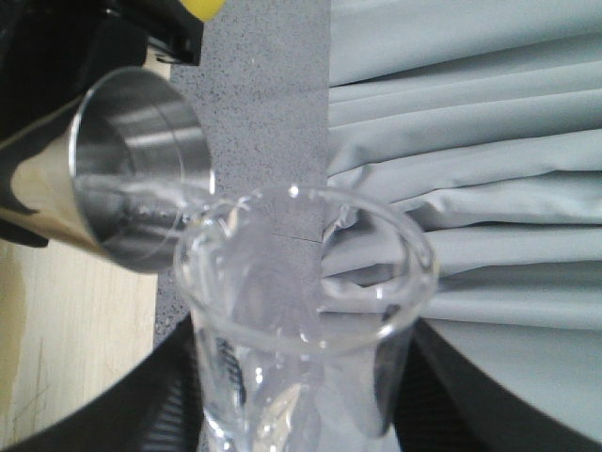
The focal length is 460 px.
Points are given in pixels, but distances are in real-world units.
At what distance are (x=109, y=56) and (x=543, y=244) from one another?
0.461 m

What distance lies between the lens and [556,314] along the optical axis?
1.566 feet

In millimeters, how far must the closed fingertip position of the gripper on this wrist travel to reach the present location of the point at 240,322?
21

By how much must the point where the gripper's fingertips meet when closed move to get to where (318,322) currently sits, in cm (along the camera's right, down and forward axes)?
(0.4, 0.2, 2.7)

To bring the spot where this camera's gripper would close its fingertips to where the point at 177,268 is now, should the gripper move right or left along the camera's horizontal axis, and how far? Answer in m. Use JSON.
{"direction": "left", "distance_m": 0.027}

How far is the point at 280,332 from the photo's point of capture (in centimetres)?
13.8

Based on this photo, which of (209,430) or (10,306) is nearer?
(209,430)

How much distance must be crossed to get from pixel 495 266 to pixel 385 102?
237 millimetres

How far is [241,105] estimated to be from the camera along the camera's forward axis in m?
0.406

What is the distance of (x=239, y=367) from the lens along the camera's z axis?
87 millimetres

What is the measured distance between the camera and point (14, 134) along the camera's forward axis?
116mm

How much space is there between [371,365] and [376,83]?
54.9 cm

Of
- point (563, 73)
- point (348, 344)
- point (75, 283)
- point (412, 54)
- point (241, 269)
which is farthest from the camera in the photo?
point (412, 54)

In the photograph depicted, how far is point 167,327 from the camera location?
1.021 feet

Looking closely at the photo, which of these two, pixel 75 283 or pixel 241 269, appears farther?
pixel 75 283

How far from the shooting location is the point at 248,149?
41.6 cm

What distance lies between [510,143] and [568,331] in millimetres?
213

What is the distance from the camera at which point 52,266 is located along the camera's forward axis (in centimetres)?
21.3

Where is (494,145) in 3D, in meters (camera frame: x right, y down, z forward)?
(0.212, -0.079, 0.518)

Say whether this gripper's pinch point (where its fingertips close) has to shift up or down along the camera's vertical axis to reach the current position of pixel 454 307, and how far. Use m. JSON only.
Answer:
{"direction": "down", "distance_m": 0.069}

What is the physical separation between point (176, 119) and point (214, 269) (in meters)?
0.041

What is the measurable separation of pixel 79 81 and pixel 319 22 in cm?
51.2

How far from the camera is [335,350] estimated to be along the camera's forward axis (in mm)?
89

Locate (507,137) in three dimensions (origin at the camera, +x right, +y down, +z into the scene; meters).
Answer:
(0.227, -0.088, 0.519)

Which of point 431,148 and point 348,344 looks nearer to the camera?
point 348,344

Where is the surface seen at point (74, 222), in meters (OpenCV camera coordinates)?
(-0.049, 0.001, 0.100)

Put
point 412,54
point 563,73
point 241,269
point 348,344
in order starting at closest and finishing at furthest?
point 348,344
point 241,269
point 563,73
point 412,54
